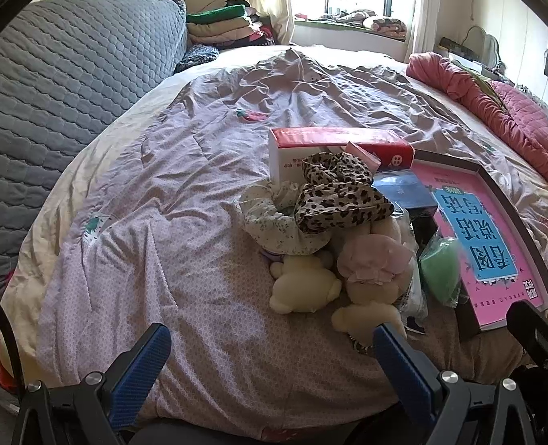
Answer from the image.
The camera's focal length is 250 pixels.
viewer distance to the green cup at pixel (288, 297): Not visible.
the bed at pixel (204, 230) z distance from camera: 269 mm.
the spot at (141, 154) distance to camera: 394 mm.
